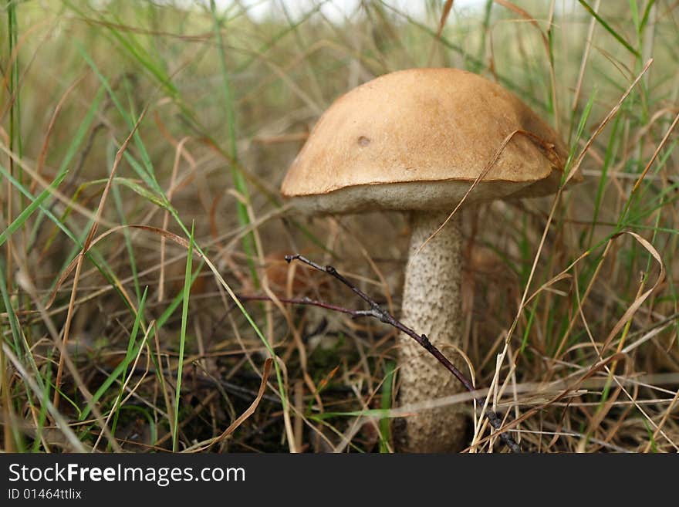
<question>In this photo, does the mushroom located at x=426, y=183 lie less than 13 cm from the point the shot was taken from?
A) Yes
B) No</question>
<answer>B</answer>
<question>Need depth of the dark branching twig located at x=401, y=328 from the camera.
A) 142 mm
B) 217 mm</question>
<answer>B</answer>
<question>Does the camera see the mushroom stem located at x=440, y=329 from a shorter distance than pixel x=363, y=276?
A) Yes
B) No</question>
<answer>A</answer>
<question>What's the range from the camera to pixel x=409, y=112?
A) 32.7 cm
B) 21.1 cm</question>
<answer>B</answer>
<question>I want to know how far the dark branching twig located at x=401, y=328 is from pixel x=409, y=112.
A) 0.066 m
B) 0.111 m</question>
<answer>A</answer>
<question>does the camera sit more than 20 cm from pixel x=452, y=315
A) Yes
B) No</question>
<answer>A</answer>
